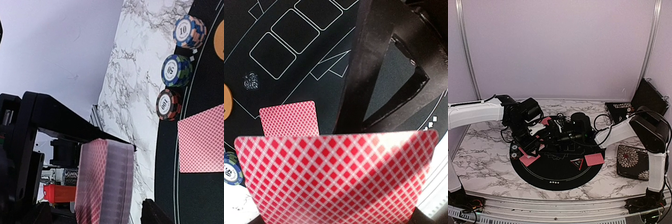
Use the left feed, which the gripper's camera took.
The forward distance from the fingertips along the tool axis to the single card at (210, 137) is 6.7 cm.
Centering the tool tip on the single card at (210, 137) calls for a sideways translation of 11.4 cm right.
